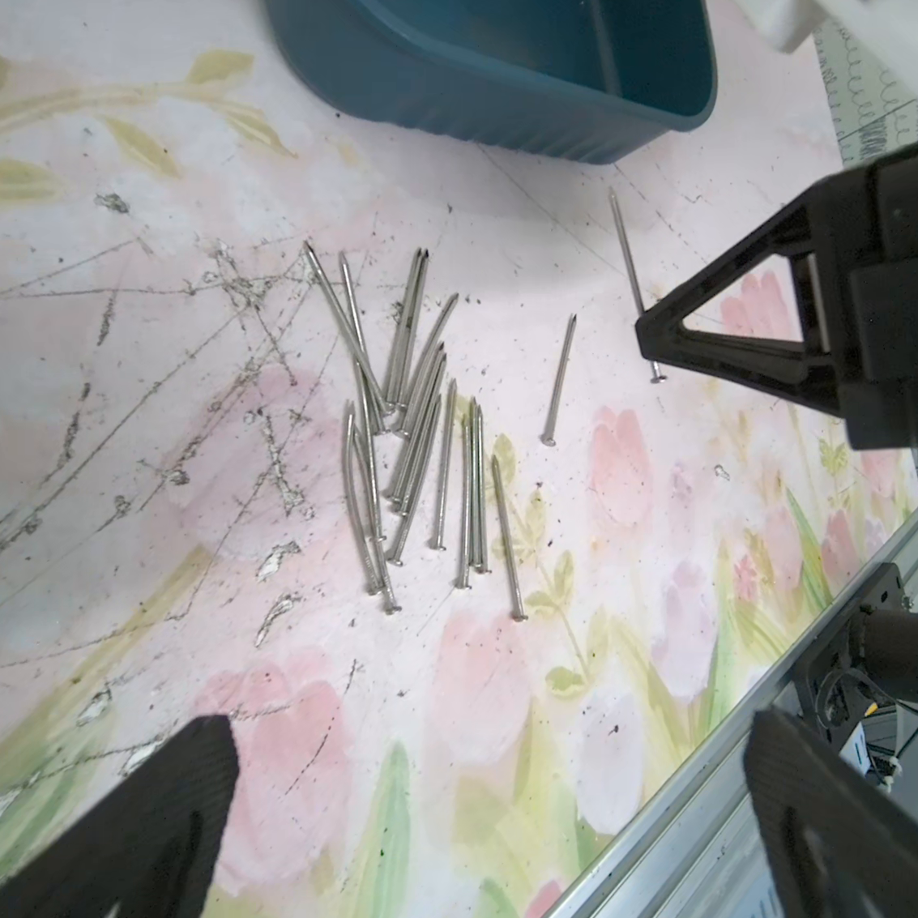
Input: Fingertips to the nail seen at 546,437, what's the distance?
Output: Looks like 20.3 centimeters.
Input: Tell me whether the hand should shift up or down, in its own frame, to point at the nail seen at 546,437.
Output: Go down.
